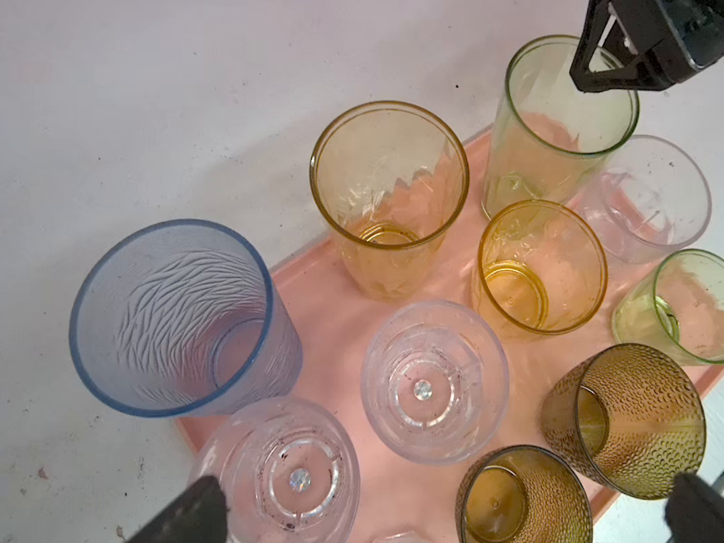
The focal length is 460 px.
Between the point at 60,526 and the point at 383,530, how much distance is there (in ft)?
0.651

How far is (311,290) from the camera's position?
14.34 inches

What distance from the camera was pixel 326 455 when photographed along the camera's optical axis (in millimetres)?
325

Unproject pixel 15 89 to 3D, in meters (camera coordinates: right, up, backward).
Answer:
(-0.283, 0.145, -0.436)

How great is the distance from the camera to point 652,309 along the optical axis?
26.8cm

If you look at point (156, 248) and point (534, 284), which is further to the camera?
point (534, 284)

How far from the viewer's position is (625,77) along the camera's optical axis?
22.9 cm

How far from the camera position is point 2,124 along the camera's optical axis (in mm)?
425

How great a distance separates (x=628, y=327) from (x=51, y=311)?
413mm

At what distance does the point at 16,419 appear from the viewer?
1.154 feet

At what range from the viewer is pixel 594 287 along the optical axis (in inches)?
10.77

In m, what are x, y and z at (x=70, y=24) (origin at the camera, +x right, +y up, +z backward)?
(-0.256, 0.211, -0.458)

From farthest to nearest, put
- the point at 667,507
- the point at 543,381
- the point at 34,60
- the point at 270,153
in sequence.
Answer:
1. the point at 34,60
2. the point at 270,153
3. the point at 543,381
4. the point at 667,507

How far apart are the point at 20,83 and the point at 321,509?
0.411 m

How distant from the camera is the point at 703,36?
6.87 inches

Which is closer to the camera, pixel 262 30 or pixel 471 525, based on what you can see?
pixel 471 525

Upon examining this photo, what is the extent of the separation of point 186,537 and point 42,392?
12.61 inches
